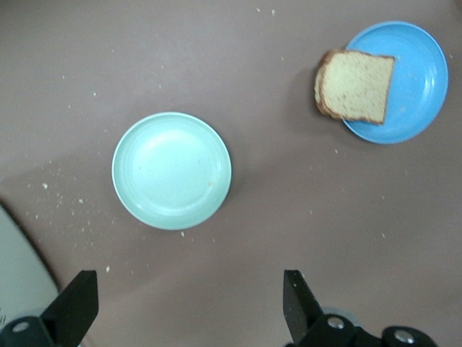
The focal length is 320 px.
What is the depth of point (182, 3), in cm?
50.7
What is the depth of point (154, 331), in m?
0.59
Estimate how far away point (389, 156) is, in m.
0.57
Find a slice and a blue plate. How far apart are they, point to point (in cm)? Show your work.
Slice: at (352, 78), depth ≈ 49.8 cm
Blue plate: at (419, 80), depth ≈ 54.1 cm
Offset across the image ≈ 13.7 cm
Depth offset = 54.1 - 49.8 = 4.3 cm
Distance = √(offset across the image² + depth offset²) = √(13.7² + 4.3²) = 14.4 cm
